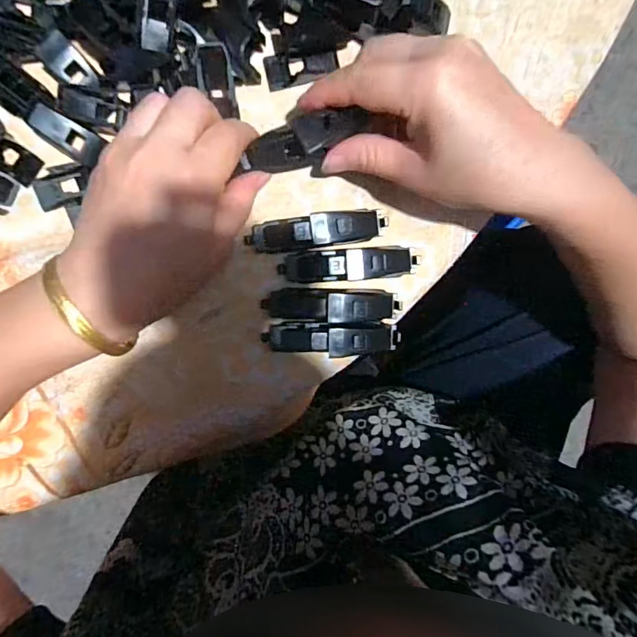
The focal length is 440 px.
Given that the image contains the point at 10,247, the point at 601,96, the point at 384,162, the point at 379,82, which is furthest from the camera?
the point at 601,96

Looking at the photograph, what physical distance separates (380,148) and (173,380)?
18.1 cm

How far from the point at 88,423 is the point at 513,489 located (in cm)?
28.9

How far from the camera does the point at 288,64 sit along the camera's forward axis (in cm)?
25.6

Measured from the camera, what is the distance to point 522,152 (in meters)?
0.198

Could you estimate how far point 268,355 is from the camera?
0.913ft

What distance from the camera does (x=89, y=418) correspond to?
27.1 cm

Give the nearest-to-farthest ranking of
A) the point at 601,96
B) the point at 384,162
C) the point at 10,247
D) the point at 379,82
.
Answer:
the point at 379,82
the point at 384,162
the point at 10,247
the point at 601,96

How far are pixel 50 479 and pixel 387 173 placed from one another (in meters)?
0.270

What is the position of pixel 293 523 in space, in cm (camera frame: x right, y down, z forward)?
(-1.5, 12.6, 27.1)

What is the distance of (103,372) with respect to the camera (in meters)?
0.268

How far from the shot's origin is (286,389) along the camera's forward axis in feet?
0.931

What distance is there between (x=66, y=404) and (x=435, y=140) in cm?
25.6

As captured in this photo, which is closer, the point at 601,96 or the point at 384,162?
the point at 384,162

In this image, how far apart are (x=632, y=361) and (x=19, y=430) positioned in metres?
0.397

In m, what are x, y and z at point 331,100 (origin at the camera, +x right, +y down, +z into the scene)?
(0.006, -0.109, 0.219)

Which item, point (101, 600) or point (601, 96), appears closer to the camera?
point (101, 600)

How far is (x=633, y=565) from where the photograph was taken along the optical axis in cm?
22.4

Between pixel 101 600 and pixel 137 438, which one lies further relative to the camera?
pixel 137 438

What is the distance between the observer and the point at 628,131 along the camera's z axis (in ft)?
3.251

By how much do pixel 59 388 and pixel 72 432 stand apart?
28 mm

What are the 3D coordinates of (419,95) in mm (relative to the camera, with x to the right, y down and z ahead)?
(44, -97, 191)

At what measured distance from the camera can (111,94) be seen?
0.806 ft
